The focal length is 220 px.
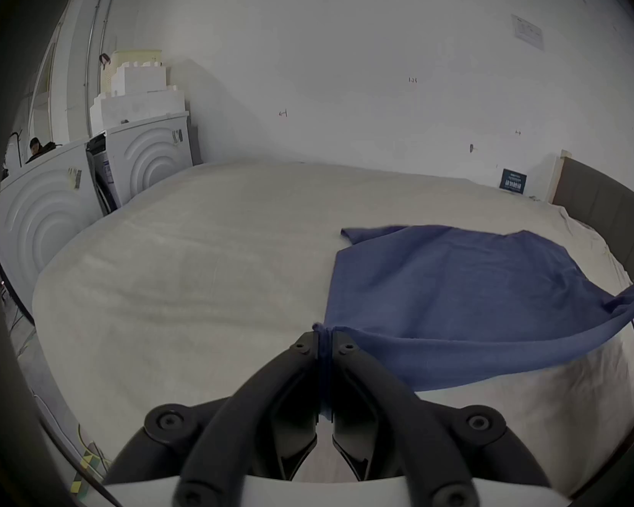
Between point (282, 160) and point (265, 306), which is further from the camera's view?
point (282, 160)

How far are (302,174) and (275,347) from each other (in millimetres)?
708

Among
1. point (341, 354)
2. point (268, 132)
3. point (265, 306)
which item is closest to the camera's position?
point (341, 354)

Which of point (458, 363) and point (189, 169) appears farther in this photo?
point (189, 169)

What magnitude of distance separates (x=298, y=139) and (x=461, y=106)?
84.9 centimetres

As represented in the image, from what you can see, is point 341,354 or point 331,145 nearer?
point 341,354

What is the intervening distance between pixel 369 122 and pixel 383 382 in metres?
1.086

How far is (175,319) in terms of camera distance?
0.260m

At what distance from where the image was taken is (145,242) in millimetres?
416

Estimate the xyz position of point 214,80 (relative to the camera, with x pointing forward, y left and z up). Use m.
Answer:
(0.910, 0.624, 1.010)

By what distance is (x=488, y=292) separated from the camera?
27.1 cm

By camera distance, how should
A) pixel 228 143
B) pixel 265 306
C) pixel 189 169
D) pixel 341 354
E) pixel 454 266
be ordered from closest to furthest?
pixel 341 354, pixel 265 306, pixel 454 266, pixel 189 169, pixel 228 143

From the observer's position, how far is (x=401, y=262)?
336 millimetres

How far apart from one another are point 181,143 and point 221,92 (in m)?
0.383

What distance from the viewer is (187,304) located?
284mm

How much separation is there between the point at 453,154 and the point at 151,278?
1228 millimetres

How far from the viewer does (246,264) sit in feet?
1.184

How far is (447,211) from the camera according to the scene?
53.4 cm

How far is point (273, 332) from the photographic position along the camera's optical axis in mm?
257

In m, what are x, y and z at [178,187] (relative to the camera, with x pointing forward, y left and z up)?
(0.728, 0.559, 0.256)

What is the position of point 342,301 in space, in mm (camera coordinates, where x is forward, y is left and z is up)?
(285, -34, -64)

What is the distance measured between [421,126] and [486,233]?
708mm

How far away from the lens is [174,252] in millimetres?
386
